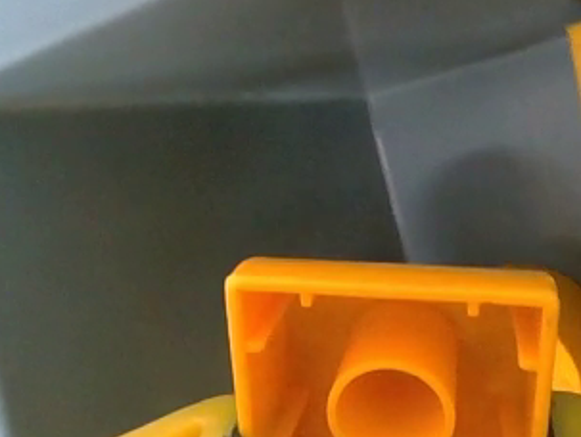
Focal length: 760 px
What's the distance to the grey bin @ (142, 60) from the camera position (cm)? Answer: It's about 10 cm away.
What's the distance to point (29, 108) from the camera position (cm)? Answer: It's about 11 cm away.
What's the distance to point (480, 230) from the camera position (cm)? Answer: It's about 18 cm away.
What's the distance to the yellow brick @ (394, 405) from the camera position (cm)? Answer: It's about 8 cm away.
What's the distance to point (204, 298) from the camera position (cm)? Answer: It's about 13 cm away.
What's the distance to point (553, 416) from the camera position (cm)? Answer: It's about 8 cm away.
